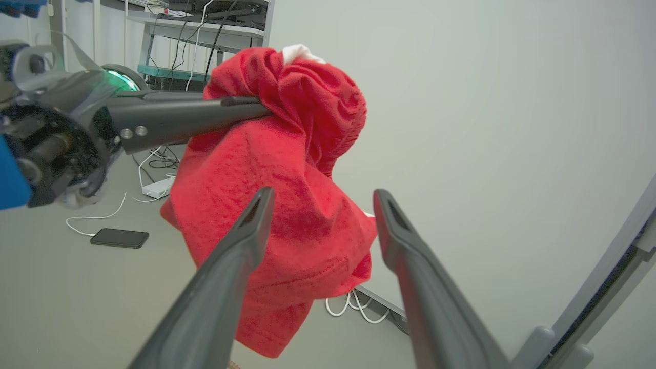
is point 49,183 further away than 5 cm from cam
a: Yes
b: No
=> a: Yes
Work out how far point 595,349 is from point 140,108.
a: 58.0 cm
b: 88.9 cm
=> b: 88.9 cm
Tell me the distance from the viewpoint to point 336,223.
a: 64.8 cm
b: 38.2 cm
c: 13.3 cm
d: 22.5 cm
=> c: 13.3 cm
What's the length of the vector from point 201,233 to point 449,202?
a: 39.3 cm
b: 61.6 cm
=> b: 61.6 cm
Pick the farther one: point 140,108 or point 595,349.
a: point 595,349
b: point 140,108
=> a: point 595,349
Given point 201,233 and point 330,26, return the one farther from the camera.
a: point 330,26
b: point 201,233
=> a: point 330,26
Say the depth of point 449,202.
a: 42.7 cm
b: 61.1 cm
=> b: 61.1 cm
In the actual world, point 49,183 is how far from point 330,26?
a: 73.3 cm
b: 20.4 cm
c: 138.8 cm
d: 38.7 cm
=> a: 73.3 cm
